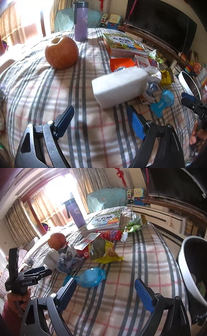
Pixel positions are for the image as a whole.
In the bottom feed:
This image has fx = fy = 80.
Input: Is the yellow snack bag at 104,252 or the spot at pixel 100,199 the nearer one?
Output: the yellow snack bag at 104,252
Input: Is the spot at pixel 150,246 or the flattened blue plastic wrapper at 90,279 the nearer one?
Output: the flattened blue plastic wrapper at 90,279
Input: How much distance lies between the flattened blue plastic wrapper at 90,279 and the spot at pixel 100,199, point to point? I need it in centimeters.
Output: about 181.3 cm
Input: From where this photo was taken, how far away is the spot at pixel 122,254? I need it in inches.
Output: about 7.2 in
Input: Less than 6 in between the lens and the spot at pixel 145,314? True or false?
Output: true
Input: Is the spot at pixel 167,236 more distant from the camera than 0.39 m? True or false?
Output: true
